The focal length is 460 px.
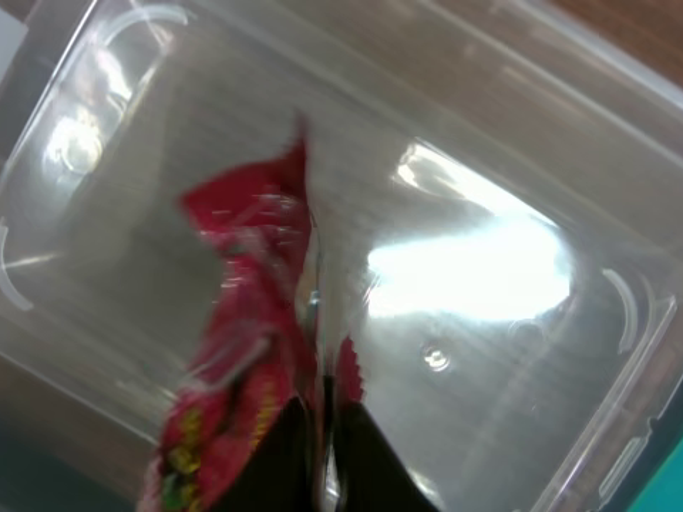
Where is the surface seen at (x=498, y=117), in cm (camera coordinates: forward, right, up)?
(20.8, 7.0, 6.2)

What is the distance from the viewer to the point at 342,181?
0.677ft

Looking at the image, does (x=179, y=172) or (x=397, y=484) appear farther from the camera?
(x=179, y=172)

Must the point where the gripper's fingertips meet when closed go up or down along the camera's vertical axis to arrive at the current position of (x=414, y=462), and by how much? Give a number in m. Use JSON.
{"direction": "down", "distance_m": 0.063}

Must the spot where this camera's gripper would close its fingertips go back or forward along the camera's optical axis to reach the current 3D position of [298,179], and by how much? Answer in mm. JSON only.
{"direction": "forward", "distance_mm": 110}

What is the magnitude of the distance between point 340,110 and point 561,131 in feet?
0.328

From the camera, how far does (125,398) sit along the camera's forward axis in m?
0.208

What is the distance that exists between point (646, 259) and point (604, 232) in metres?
0.024

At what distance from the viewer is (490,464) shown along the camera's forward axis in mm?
219

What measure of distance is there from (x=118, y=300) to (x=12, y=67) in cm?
11.1

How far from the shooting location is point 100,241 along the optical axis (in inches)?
7.99

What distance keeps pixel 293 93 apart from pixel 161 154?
6.4 centimetres

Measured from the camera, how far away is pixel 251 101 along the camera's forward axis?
20.2 cm

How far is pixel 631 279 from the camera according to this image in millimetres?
216

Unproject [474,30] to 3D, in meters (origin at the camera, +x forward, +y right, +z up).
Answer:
(0.205, 0.059, 0.100)

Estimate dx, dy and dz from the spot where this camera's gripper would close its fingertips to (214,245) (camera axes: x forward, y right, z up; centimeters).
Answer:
(10.7, -5.2, 3.9)

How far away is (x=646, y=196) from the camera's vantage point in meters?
0.215

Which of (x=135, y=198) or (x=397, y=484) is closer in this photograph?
(x=397, y=484)

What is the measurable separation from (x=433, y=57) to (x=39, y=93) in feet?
0.569

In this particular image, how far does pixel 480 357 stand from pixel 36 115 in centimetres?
22.6

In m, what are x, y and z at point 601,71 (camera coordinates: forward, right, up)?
(0.210, 0.117, 0.083)

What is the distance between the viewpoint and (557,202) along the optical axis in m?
0.212

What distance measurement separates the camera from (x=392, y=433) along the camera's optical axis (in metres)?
0.215

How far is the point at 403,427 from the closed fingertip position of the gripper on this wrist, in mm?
132

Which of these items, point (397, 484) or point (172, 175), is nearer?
point (397, 484)
